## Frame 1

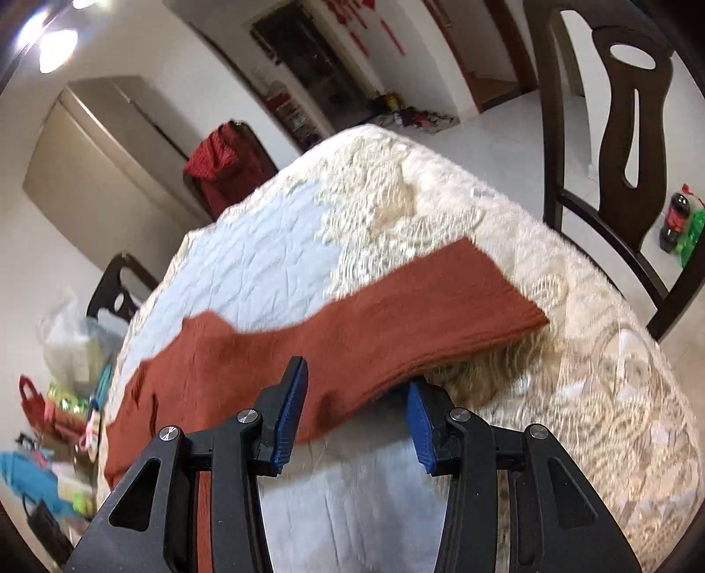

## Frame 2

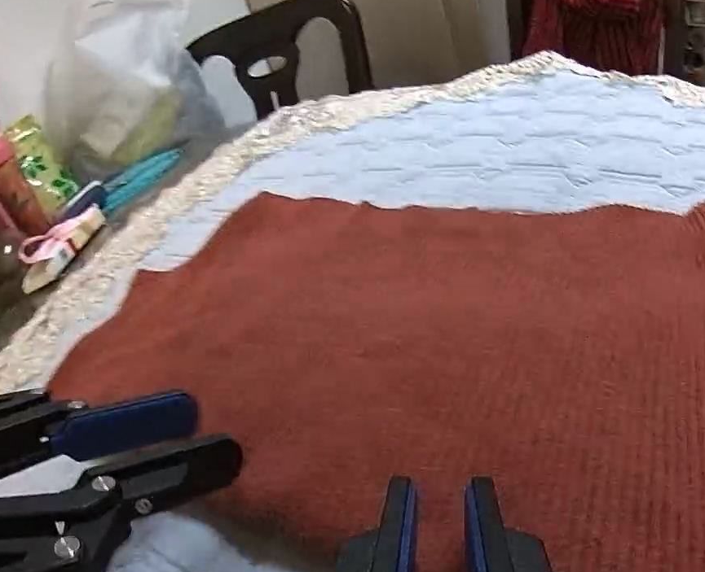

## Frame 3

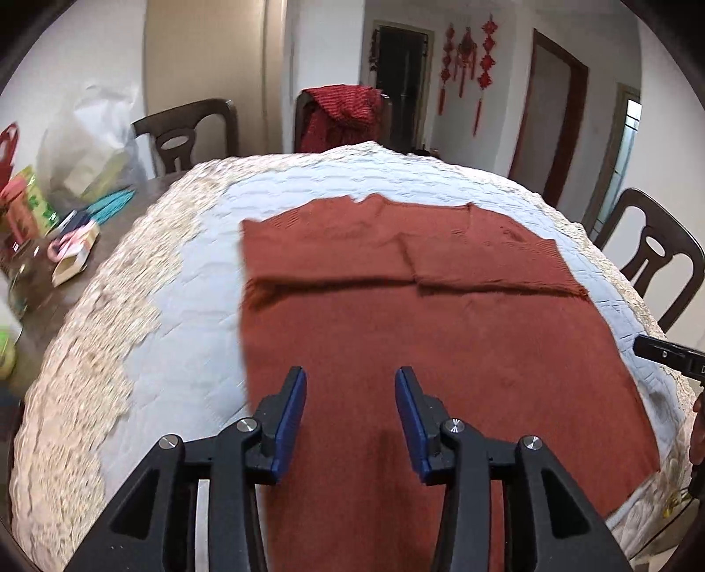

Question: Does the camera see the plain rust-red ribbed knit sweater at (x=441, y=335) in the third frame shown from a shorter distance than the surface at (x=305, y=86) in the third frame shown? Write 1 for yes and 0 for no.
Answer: 1

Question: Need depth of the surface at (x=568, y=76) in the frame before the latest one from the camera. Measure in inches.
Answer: ~17.4 inches

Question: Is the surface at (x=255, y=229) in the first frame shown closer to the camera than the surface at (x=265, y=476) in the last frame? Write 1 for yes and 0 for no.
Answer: 0

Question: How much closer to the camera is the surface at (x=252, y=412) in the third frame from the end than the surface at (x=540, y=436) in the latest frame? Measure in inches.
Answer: 1.6 inches

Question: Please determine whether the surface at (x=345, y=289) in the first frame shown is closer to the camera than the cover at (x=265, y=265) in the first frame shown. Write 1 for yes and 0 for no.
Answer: 1

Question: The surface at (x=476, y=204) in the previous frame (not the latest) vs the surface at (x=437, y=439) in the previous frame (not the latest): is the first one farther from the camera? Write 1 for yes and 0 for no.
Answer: 1

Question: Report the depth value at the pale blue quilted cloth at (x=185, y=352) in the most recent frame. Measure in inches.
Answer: ~6.2 inches

